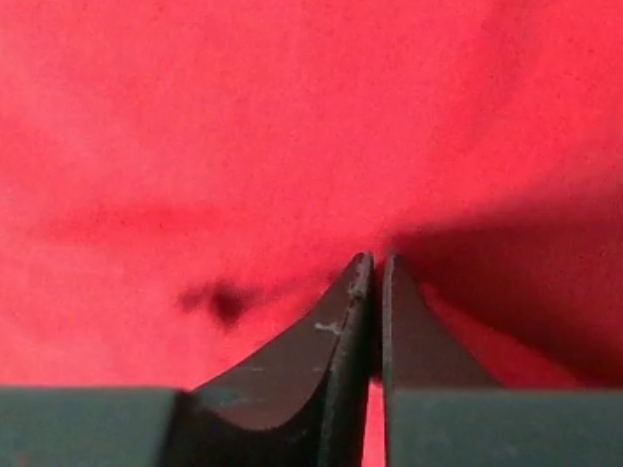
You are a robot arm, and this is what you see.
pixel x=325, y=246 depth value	155 millimetres
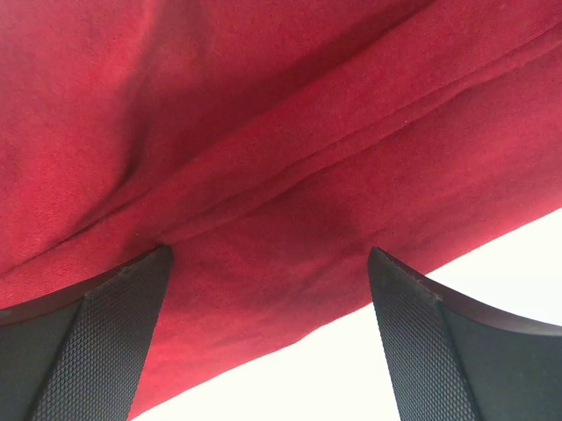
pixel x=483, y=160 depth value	141 millimetres
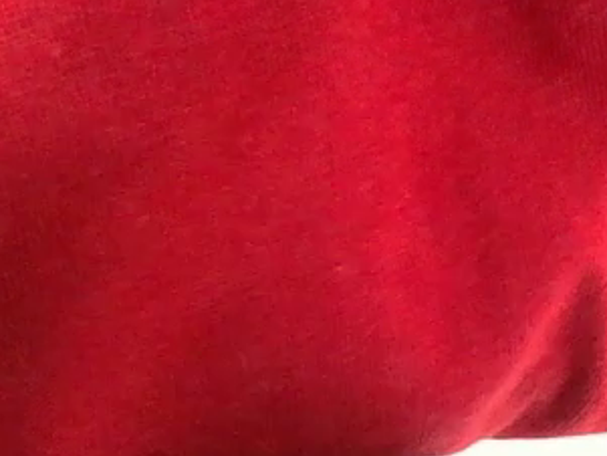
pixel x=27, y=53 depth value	85 millimetres
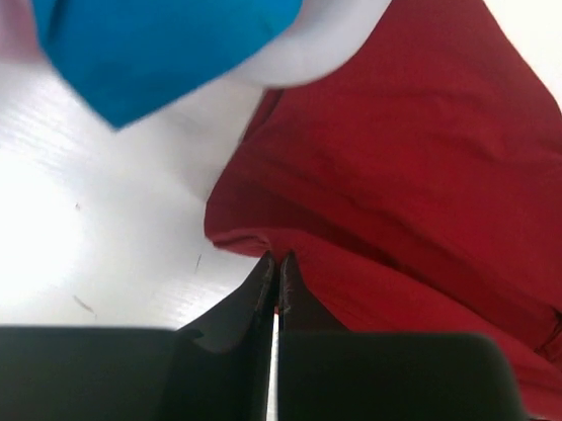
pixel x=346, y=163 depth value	257 millimetres
